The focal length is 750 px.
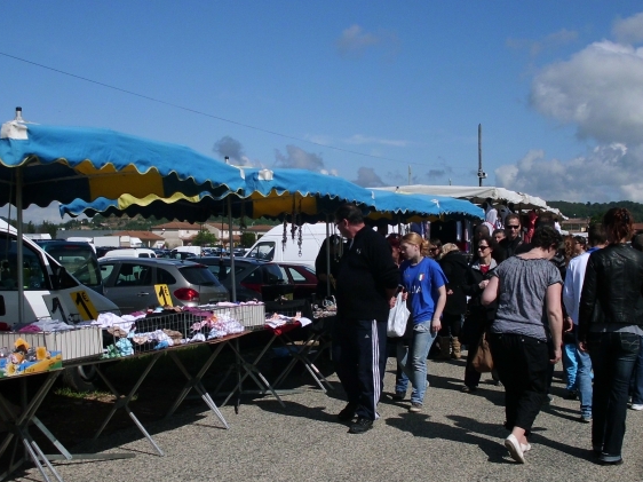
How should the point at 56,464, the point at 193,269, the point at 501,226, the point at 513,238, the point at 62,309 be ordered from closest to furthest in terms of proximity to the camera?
the point at 56,464
the point at 62,309
the point at 513,238
the point at 193,269
the point at 501,226

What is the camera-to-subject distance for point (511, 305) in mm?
5607

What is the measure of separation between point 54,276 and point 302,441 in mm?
3742

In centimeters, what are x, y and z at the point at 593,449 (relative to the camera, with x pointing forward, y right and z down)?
(576, 208, 159)

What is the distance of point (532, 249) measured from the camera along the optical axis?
5.78 meters

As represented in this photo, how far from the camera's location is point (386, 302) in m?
6.53

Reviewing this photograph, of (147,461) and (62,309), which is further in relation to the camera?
(62,309)

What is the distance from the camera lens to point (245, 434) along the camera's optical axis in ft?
21.2

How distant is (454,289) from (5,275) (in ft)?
17.7

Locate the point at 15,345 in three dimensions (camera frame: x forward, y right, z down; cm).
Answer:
(493, -200, 68)

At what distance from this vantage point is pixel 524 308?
5.56m

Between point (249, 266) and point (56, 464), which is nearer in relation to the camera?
point (56, 464)

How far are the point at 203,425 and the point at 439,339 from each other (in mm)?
4675

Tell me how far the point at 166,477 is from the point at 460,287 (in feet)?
17.9

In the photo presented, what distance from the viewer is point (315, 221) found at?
1155 cm

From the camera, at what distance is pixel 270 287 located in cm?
835

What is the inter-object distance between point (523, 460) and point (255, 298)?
773 centimetres

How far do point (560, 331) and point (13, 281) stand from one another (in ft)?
17.5

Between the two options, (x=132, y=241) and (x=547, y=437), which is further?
(x=132, y=241)

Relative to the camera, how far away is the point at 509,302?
563 cm

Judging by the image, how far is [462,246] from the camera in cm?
1603

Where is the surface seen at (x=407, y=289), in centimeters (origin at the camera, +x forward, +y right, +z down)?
(735, 84, 47)

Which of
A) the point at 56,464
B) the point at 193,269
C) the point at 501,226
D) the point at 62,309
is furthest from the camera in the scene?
the point at 501,226
